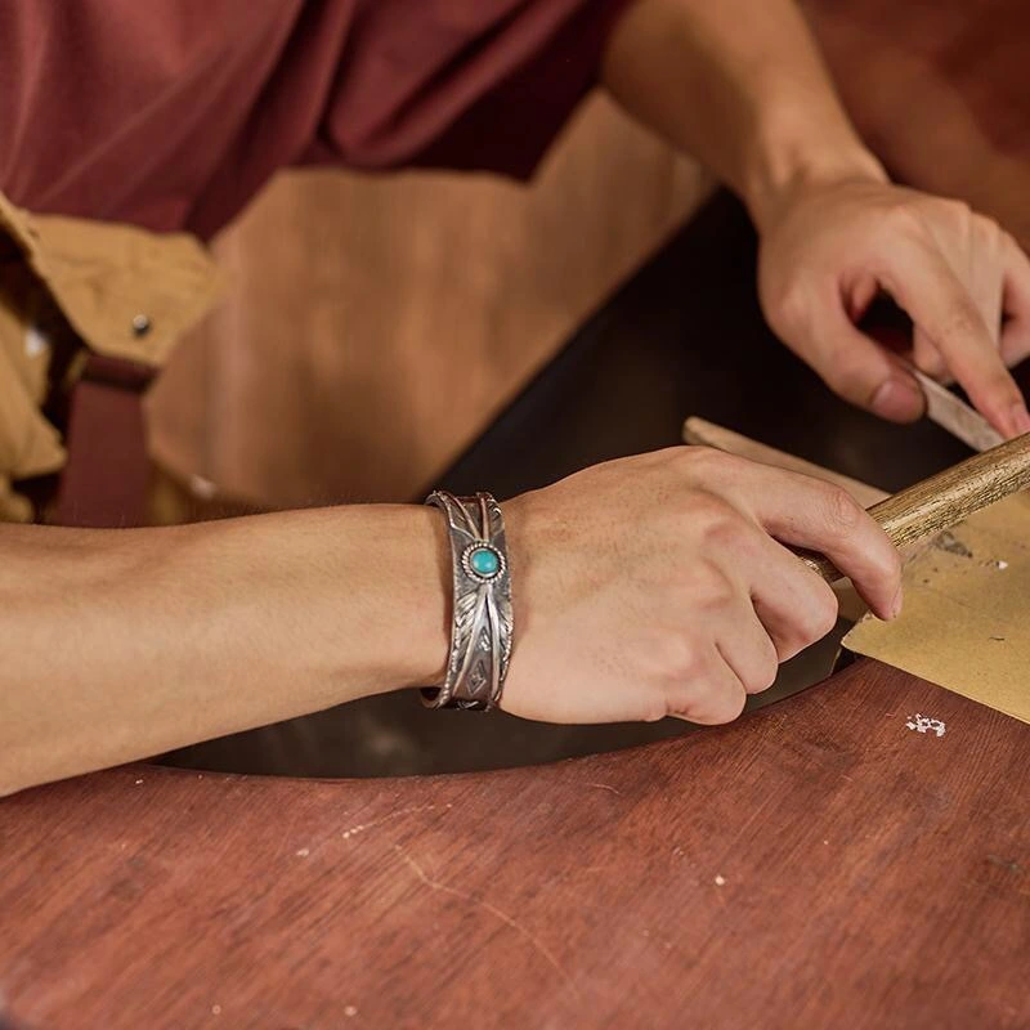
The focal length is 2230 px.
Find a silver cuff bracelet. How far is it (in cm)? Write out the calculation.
Location: (477, 604)
Endpoints: (474, 707), (479, 493)
Span in pixels = √((479 − 474)² + (707 − 493)²) = 214 px
True span ≈ 6.2 cm
Depth = focal length × true span / span in pixels = 2230 × 6.2 / 214 = 64.6 cm
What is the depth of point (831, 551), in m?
0.670
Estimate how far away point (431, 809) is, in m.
0.631
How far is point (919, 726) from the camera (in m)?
0.666
